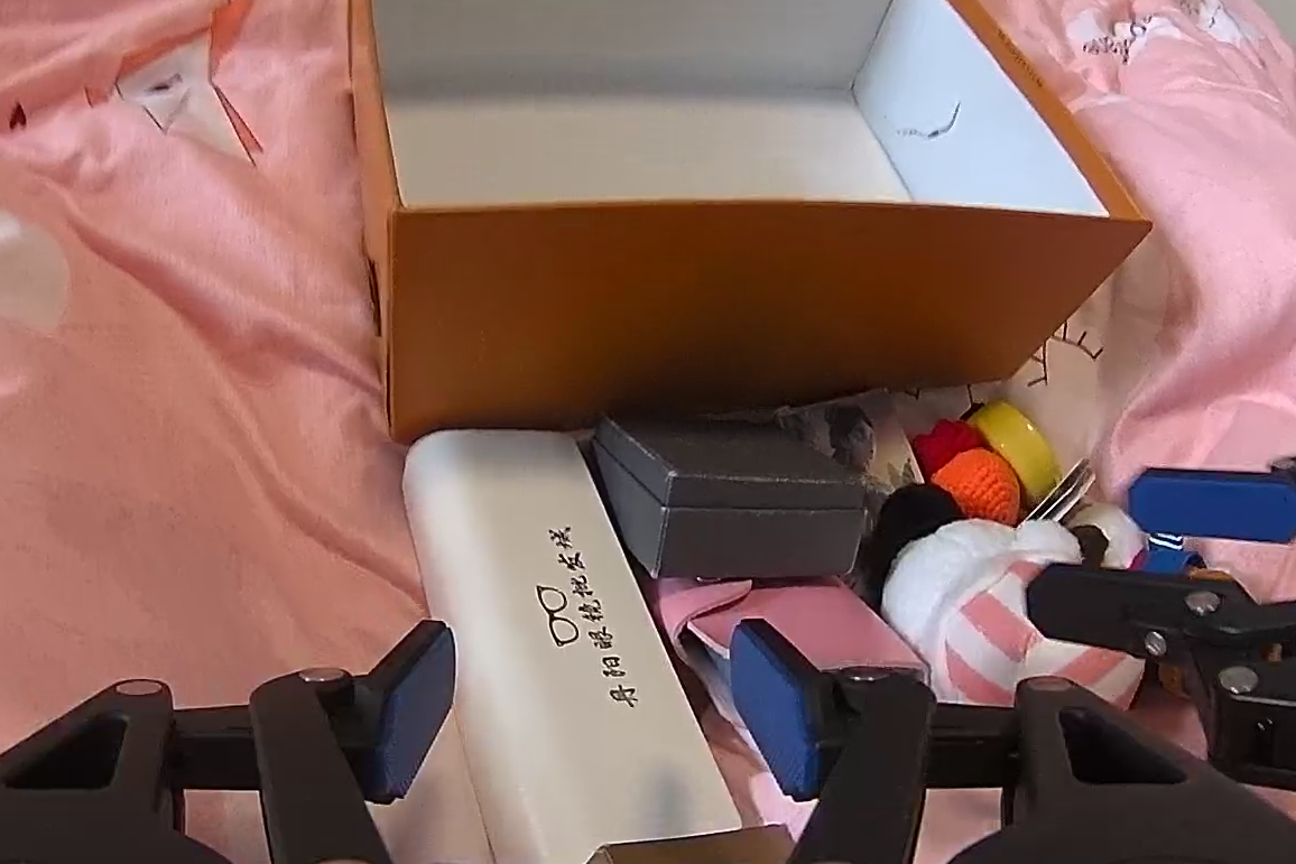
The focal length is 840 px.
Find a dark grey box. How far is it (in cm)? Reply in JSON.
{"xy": [703, 496], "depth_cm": 25.2}
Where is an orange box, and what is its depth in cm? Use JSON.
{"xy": [678, 158], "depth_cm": 40.9}
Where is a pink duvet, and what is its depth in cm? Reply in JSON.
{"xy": [37, 375], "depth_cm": 20.9}
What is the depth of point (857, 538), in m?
0.268
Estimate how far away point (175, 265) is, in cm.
29.6
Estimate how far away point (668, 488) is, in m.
0.252
